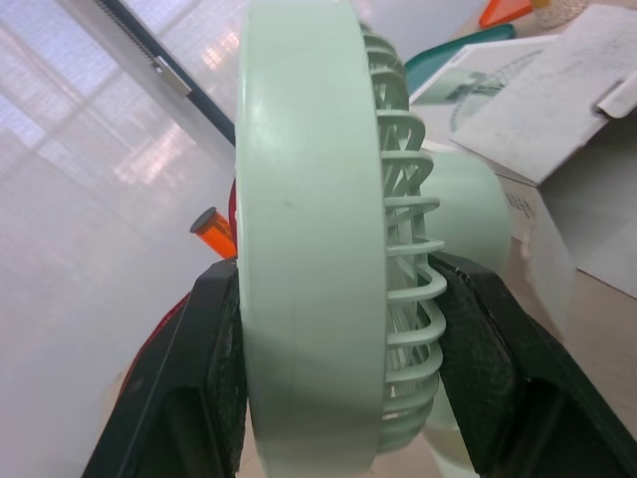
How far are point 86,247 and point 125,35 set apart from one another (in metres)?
0.402

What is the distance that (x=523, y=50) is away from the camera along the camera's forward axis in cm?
36.0

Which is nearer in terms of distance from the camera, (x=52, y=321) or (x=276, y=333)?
(x=276, y=333)

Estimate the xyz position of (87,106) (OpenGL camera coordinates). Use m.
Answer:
(-0.421, 0.239, -0.703)

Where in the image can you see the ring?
(299, 248)

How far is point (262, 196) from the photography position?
65 mm

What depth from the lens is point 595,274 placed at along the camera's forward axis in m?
0.260

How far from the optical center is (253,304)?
0.210 ft

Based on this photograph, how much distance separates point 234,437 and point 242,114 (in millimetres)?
56

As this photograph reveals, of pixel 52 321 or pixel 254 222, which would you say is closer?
pixel 254 222

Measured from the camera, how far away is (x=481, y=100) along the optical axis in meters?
0.350

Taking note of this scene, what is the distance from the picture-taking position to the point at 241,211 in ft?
0.213

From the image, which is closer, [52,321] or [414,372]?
[414,372]

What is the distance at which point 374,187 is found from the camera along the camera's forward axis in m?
0.066

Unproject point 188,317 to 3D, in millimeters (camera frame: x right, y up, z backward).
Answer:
(-22, -13, -65)

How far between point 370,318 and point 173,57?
791 millimetres

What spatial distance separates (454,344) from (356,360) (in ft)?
0.078

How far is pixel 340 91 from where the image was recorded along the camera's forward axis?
71 mm
